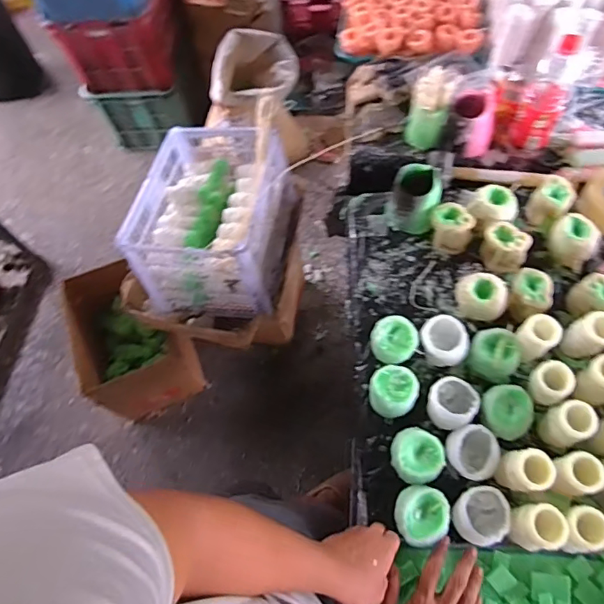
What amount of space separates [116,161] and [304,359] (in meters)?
1.110

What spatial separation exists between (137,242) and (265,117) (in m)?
0.413

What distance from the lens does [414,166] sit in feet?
2.861

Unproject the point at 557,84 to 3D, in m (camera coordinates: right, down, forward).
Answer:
(0.476, -0.404, 0.866)

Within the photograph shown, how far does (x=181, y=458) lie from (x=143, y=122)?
3.937 ft

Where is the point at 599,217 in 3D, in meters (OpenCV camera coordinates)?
(0.555, -0.158, 0.876)

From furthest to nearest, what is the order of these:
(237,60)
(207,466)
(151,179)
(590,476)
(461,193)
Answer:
(237,60) → (207,466) → (151,179) → (461,193) → (590,476)

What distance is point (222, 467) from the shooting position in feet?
4.671

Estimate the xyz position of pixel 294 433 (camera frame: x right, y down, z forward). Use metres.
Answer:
(-0.019, 0.384, 1.461)

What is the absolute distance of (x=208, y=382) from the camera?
1553 millimetres

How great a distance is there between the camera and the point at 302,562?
0.526m

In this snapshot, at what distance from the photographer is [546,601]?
0.653 m

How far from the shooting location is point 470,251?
0.907 m

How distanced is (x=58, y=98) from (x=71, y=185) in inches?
18.18

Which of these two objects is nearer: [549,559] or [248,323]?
[549,559]

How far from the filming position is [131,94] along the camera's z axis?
1.722 meters

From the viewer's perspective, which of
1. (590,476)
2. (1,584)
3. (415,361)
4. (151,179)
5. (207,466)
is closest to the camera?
(1,584)

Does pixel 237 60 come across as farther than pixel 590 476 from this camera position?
Yes

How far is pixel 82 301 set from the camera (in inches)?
56.50

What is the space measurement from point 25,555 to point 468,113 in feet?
3.116

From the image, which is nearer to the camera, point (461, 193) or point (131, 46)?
point (461, 193)

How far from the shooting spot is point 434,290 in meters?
0.881

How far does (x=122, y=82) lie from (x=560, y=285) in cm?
152.5
